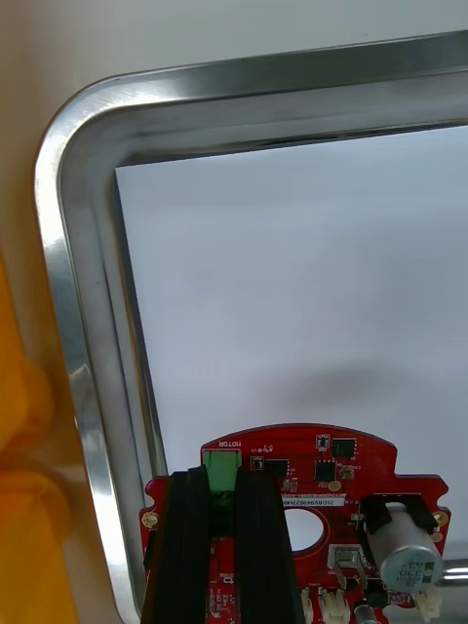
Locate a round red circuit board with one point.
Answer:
(327, 472)

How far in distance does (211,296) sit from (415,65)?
0.111 m

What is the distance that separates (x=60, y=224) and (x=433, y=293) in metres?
0.155

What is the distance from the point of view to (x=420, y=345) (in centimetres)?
17.2

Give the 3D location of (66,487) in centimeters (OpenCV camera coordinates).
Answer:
(-8.2, 9.5, 19.6)

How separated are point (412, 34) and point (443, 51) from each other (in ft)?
0.121

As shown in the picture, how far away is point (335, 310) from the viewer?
0.169 meters

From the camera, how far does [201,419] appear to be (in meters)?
0.182

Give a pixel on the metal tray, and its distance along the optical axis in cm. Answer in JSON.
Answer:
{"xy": [93, 322], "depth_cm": 15.0}

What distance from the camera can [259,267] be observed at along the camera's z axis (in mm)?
166

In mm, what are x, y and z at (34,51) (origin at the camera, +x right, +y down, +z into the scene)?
(-78, -103, 154)

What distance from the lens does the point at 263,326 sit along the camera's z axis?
0.563 feet

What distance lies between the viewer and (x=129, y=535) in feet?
0.555

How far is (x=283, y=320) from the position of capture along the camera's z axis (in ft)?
0.561

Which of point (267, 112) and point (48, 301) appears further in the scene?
point (48, 301)

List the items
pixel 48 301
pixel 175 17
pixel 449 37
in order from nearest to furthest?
pixel 449 37, pixel 175 17, pixel 48 301

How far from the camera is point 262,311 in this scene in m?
0.170

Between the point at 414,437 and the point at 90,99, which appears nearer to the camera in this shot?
the point at 90,99

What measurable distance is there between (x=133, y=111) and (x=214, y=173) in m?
0.041
